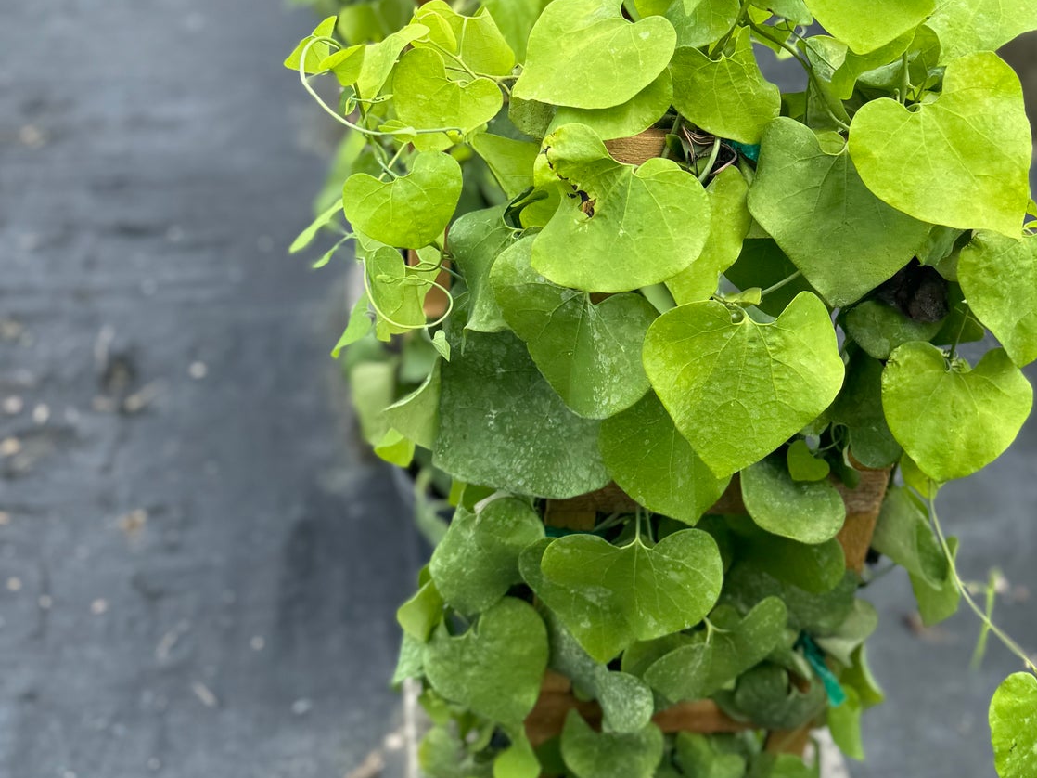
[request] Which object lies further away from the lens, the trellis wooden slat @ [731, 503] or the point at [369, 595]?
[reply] point at [369, 595]
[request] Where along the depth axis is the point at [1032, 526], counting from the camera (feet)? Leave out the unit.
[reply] 7.5
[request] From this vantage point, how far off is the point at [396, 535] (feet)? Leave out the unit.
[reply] 7.2
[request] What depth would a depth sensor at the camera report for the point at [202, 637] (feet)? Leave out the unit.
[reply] 6.6
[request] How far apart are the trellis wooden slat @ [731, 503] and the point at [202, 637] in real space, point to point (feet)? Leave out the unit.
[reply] 3.3
